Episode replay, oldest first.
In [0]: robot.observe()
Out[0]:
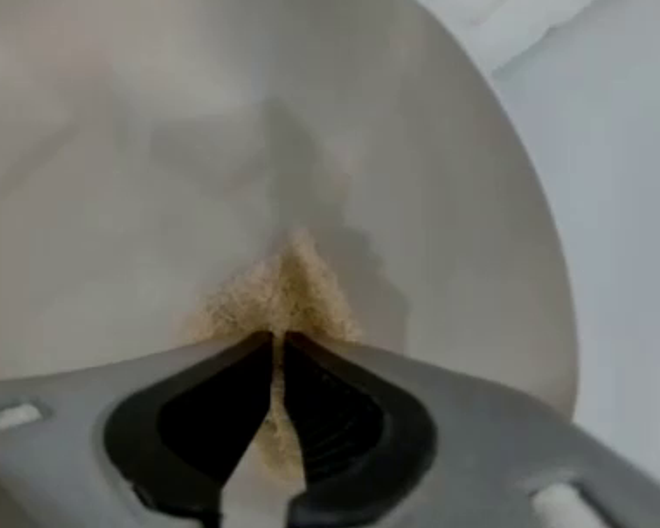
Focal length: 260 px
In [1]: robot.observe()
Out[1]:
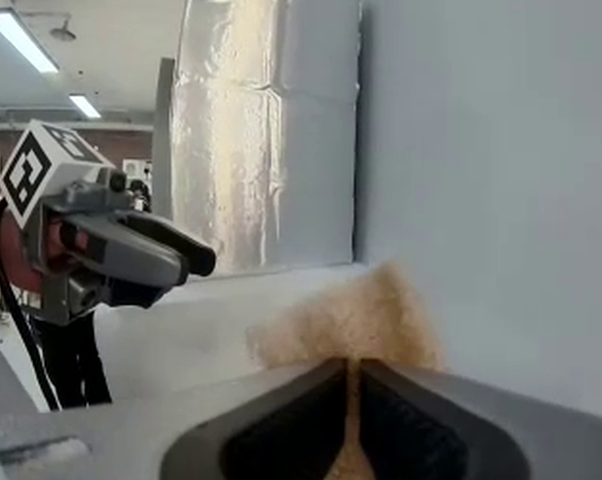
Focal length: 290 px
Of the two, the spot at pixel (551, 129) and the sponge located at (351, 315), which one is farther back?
the spot at pixel (551, 129)

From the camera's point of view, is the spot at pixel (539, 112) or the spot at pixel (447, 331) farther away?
the spot at pixel (447, 331)

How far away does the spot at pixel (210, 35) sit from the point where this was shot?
about 0.439 meters

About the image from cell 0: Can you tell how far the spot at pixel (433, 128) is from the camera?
about 0.142 meters

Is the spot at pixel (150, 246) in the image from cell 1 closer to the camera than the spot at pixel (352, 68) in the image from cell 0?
no

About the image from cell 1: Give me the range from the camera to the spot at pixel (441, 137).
about 0.426 meters

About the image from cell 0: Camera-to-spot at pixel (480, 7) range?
about 0.135 meters

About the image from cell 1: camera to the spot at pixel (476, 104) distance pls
about 0.359 meters

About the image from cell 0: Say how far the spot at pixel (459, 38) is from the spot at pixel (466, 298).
about 0.212 meters

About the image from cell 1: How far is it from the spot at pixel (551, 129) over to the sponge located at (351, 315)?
about 0.369 meters

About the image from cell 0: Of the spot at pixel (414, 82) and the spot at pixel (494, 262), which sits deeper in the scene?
the spot at pixel (494, 262)

